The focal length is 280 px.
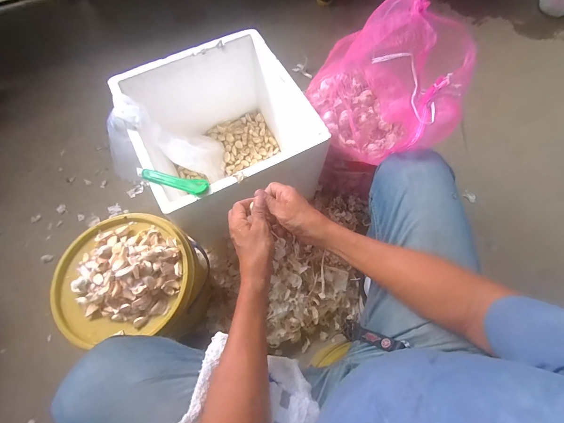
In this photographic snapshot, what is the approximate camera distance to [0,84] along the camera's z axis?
1.116m

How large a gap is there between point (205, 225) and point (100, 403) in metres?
0.524

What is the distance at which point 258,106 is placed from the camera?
3.011 feet

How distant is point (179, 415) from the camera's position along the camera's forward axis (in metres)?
0.343

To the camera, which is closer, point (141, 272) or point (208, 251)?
point (141, 272)

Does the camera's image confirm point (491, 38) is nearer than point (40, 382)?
No

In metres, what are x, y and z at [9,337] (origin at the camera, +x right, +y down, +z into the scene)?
(-0.800, 0.371, 0.817)

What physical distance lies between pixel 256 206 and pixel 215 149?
47.3 cm

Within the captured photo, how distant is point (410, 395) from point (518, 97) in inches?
53.10

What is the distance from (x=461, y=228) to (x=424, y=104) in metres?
0.217

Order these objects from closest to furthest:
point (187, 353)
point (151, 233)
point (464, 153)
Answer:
point (187, 353)
point (151, 233)
point (464, 153)

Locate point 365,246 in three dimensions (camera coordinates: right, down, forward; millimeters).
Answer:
(125, 52, 416)

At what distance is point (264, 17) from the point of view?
148.3cm

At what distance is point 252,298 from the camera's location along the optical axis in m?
0.390

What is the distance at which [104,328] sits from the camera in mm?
552

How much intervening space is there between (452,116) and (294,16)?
4.386ft

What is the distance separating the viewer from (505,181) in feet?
3.340

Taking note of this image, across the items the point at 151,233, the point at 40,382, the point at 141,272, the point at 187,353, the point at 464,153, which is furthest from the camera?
the point at 464,153

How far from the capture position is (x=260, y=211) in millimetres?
456

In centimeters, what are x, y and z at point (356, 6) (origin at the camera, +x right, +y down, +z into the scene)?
(36.9, -101.7, 138.4)

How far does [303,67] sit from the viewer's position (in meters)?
1.166

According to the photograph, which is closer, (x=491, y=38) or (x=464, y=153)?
(x=464, y=153)

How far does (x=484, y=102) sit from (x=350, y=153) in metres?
0.902
